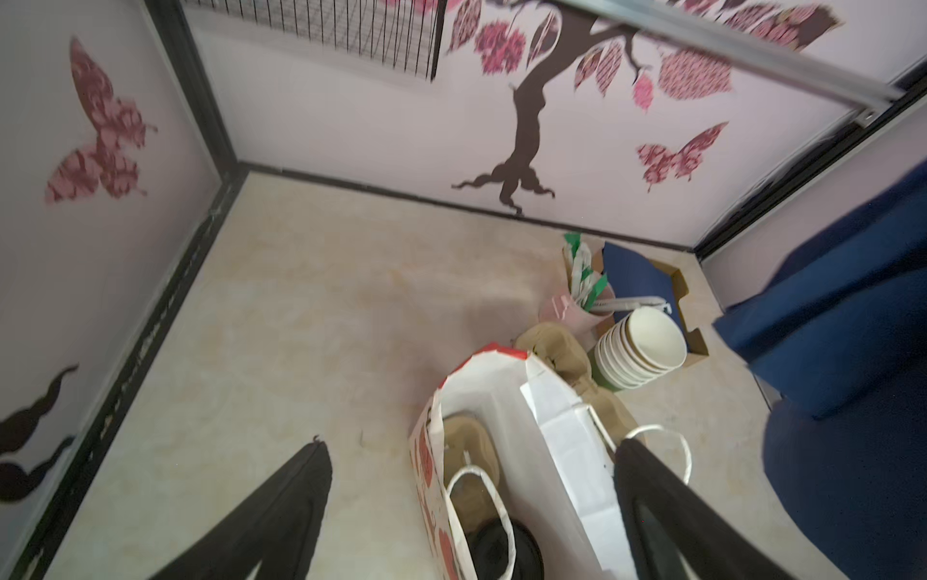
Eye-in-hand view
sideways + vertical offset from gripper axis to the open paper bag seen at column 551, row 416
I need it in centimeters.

8.2 centimeters to the right, 16.5 centimeters down

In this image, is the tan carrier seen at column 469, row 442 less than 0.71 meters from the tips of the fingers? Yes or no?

yes

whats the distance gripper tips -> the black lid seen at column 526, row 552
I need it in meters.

roughly 0.356 meters

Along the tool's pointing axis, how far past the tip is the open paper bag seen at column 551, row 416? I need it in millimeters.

roughly 161 millimeters

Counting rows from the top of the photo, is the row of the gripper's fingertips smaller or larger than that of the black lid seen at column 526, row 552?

smaller

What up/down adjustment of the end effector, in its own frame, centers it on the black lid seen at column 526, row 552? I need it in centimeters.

32.6 centimeters down

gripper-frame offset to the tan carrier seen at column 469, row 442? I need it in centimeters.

0.3 centimeters to the right, 32.4 centimeters down, 25.8 centimeters forward

